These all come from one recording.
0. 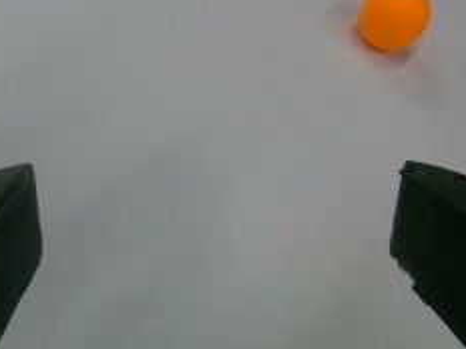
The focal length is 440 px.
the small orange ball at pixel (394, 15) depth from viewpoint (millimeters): 264
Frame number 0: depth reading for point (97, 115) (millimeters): 210
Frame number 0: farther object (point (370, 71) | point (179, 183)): point (370, 71)
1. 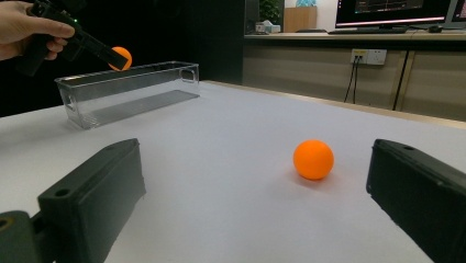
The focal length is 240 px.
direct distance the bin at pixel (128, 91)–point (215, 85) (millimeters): 277
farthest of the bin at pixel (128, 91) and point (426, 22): point (426, 22)
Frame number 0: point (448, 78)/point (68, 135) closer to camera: point (68, 135)
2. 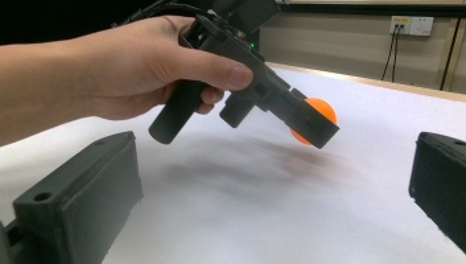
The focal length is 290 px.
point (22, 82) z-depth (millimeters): 182
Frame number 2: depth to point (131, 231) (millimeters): 198
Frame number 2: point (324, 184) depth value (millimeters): 228
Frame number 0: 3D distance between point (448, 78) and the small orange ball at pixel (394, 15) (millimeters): 61
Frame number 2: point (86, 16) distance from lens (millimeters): 778
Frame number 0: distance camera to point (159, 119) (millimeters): 219
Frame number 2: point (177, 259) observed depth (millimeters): 175
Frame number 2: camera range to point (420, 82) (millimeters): 1349
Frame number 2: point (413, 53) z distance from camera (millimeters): 1324
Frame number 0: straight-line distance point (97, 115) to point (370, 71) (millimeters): 169
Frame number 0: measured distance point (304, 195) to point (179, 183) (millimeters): 62
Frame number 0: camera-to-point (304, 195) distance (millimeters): 221
